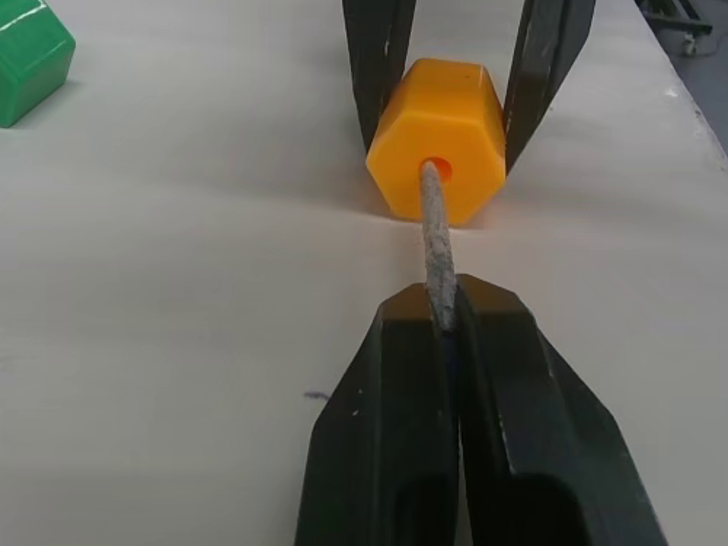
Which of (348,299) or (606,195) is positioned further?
(606,195)

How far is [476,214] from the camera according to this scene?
0.142m

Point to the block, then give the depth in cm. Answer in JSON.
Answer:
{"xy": [437, 159], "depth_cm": 12.7}

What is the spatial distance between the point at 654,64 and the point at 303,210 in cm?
16.0

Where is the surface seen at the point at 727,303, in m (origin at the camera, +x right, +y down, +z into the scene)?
(0.082, 0.007, 0.125)

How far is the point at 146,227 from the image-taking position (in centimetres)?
13.4

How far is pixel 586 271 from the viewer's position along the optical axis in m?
0.130

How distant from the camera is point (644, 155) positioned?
0.167 meters

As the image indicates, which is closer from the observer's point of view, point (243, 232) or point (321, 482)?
point (321, 482)

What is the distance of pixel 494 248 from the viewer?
13.4 cm

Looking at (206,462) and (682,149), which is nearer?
(206,462)

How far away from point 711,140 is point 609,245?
0.238 feet

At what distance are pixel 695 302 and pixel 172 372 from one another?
0.365ft

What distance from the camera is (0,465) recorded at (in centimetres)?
9.5

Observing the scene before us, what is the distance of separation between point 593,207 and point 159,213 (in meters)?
0.109

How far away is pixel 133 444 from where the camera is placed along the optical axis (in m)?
0.097

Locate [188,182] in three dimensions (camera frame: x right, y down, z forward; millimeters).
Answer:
(-45, -23, 147)

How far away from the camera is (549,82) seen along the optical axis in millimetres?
130
